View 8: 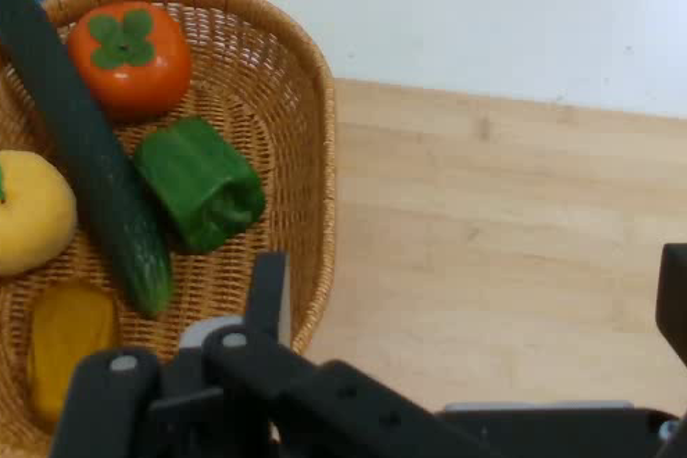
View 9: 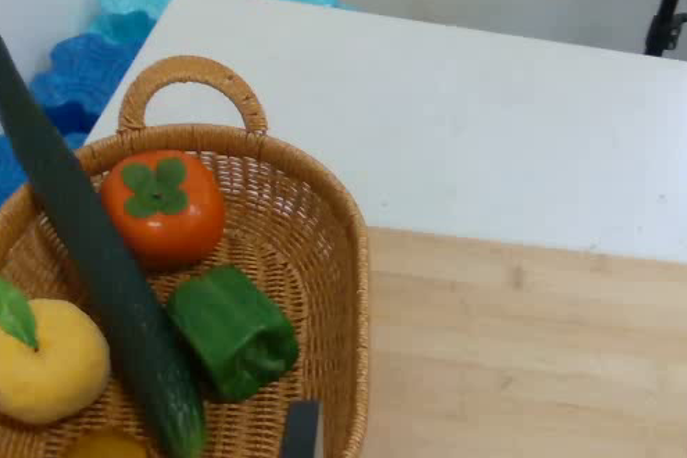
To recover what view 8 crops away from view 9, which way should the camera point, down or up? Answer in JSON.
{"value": "up"}
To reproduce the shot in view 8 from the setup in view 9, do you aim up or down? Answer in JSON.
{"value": "down"}
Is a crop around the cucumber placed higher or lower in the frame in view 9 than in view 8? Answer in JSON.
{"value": "lower"}
